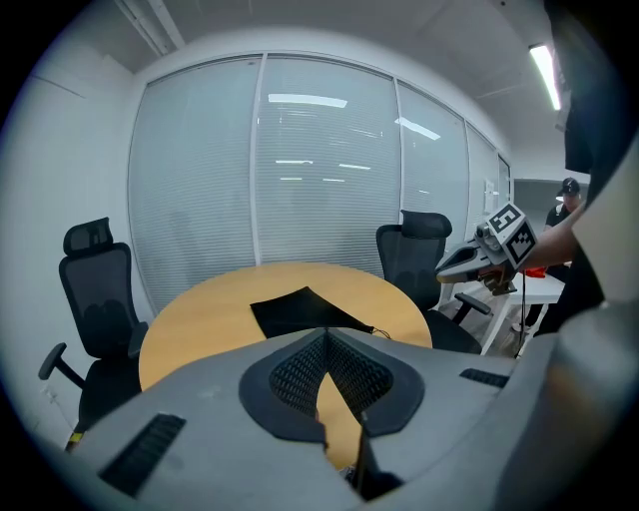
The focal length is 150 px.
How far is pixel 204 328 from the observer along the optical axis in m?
0.355

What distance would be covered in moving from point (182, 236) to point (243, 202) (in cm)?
49.0

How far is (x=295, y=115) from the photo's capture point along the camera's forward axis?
29.50 inches

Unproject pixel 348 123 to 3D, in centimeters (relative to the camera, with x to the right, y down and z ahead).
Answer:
(18.8, -89.2, 82.1)

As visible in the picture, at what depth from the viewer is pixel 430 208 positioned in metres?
1.099

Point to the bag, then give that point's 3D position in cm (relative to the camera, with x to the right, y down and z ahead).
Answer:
[300, 310], at (-6.9, 18.5, 47.2)

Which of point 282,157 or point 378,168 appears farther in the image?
point 378,168

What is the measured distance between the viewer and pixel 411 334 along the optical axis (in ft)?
1.131

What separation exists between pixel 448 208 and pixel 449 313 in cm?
130.1

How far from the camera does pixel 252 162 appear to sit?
78.3 cm

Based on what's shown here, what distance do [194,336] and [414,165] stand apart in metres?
1.582

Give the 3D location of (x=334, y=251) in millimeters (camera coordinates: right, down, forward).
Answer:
(96, -25, 1038)

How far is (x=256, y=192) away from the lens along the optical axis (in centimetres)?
83.9

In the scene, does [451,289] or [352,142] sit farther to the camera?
[451,289]

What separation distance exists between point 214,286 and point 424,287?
3.822ft

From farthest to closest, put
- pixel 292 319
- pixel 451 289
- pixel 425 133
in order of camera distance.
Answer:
pixel 451 289 > pixel 425 133 > pixel 292 319

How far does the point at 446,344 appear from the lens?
0.548 m

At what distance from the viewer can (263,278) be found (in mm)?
722
